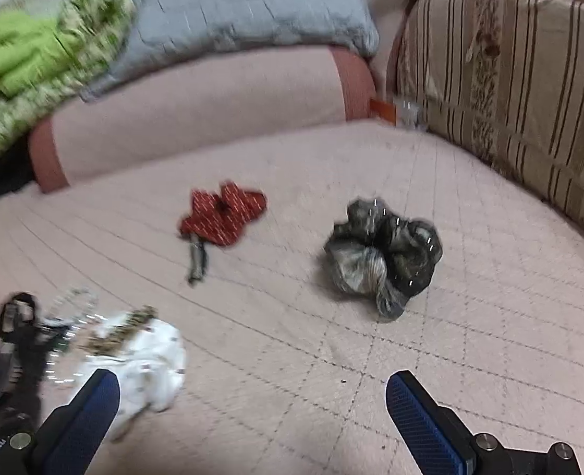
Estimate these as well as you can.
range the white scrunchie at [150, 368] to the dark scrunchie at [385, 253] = 182 mm
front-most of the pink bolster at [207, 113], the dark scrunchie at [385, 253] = the dark scrunchie
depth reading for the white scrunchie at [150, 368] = 153 mm
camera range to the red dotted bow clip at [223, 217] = 325 mm
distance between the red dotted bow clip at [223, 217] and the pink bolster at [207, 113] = 377 mm
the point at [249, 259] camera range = 303 mm
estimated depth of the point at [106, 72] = 533 mm
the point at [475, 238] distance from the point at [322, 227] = 171 mm
